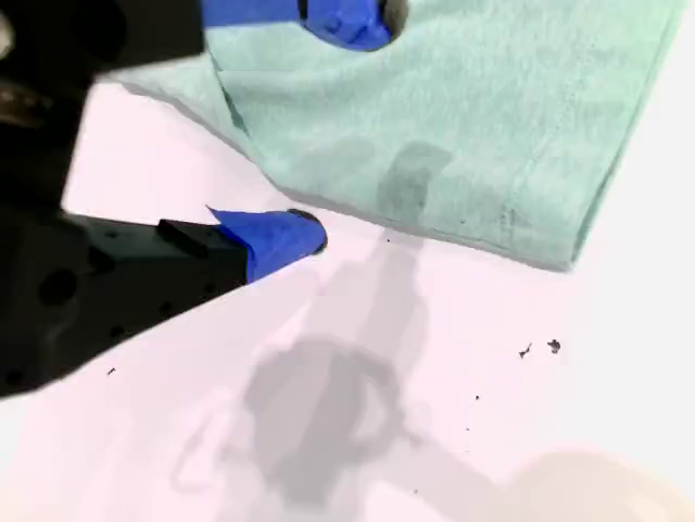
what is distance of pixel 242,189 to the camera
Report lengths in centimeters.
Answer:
20.9 centimeters
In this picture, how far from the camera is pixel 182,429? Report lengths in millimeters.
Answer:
187 millimeters
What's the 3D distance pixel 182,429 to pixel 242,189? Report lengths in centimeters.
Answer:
11.1 centimeters
